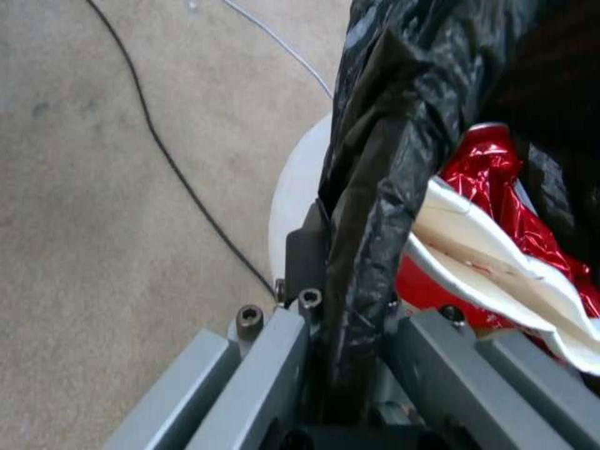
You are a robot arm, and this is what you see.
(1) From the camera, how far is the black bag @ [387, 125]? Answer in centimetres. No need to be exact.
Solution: Approx. 8 cm.
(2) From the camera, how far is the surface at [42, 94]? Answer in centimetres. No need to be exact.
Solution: Approx. 48 cm.
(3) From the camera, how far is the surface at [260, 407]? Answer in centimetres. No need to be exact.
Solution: Approx. 6 cm.
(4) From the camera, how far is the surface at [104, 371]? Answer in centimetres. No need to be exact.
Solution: Approx. 39 cm.
